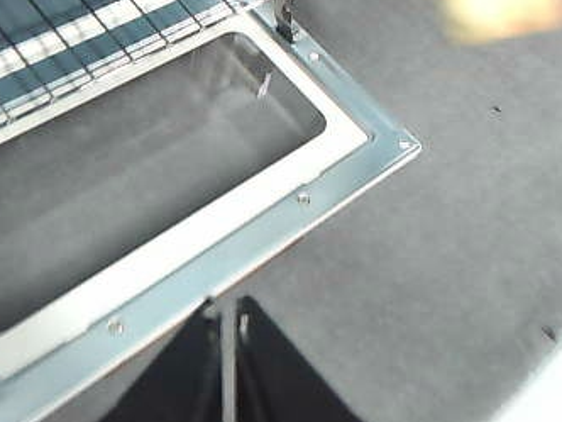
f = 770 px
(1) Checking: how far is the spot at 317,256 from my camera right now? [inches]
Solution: roughly 17.5 inches
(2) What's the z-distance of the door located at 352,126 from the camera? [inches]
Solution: roughly 17.4 inches
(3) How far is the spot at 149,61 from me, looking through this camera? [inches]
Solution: roughly 17.0 inches
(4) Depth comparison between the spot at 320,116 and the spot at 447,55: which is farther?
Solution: the spot at 447,55
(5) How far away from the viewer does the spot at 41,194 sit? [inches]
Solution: roughly 16.5 inches
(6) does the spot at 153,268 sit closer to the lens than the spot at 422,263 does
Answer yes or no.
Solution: yes
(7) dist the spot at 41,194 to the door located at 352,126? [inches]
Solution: roughly 7.1 inches
